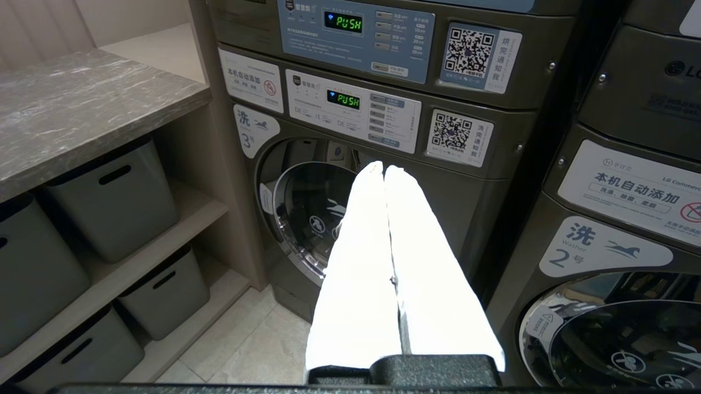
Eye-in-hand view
### Length of the straight line joining the point at (156, 113) and the point at (276, 194) (millimetres)? Tell me briefly.
roughly 343 mm

### What's the length of the vector from the point at (210, 197) to the point at (608, 126) (millimetres)? Tell me briefly.
1106 mm

### What is the distance between the point at (141, 33) and the point at (22, 221), measured point to point (millimetres)? Tell me briefly.
My estimate is 720 mm.

### I need to know which of the point at (22, 221) and the point at (145, 16) is farther from the camera. Tell me briefly.
That would be the point at (145, 16).

### closest to cam between the point at (210, 197) and the point at (276, 194)? Tell me briefly.
The point at (276, 194), it seems.

### Which is closer: the point at (608, 126), the point at (156, 113)? Tell me briefly.
That's the point at (608, 126).

### Compute the depth of the point at (141, 33) in camera coordinates. Report lengths in millimetres. Tell me briefly.
The point at (141, 33) sits about 1163 mm away.

